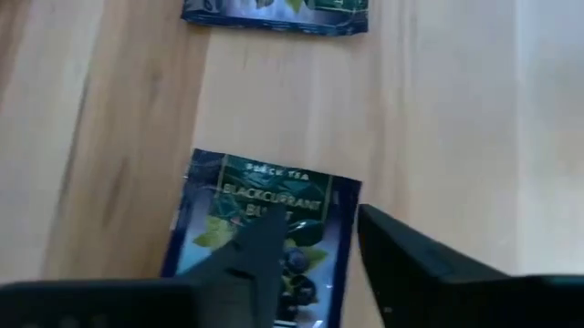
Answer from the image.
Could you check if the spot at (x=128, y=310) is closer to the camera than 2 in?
Yes.
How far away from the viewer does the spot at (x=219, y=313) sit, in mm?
About 41 mm.
